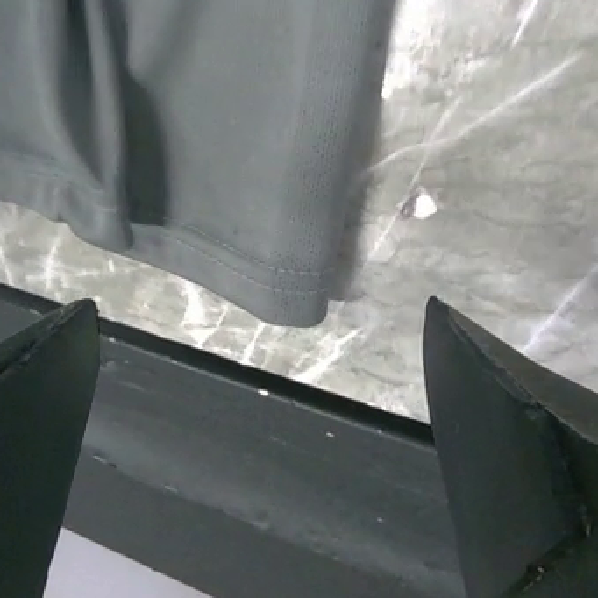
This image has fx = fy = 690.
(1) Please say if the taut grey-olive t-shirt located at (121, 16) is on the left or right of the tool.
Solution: left
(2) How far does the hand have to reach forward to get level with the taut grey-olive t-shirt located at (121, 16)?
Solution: around 4.1 in
